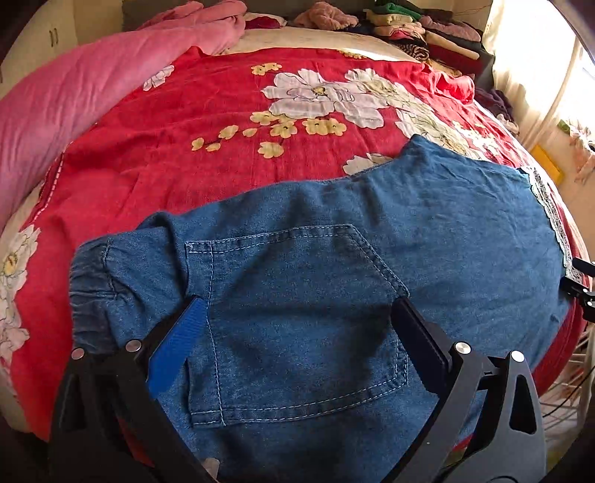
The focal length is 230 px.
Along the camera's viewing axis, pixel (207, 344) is 0.097 m out.
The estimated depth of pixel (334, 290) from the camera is 0.113 m.
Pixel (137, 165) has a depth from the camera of 0.183 m.
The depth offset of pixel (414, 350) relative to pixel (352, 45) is -0.625 m.
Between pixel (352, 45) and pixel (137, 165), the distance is 1.003 m.
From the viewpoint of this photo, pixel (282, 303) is 0.109 m away.
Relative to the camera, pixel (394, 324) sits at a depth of 0.102 m.
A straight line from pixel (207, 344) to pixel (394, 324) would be 0.093 m long.
